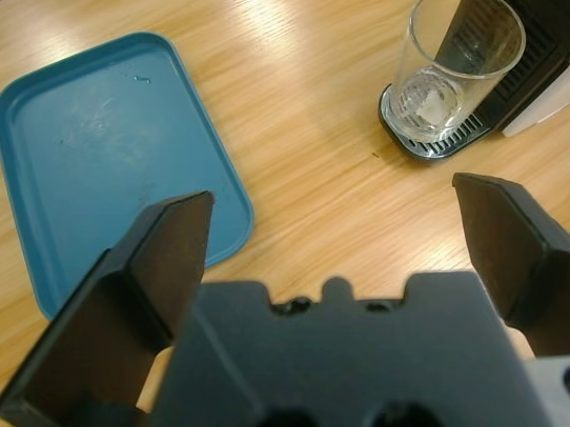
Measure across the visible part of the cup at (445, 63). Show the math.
Physical size ≈ 6.3 cm
Opposite edges: (403, 52), (501, 79)
Size in the image = √((501 - 403)² + (79 - 52)²) = 102 px
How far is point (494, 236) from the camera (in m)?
0.092
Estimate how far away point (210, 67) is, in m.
0.303
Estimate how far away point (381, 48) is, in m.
0.319
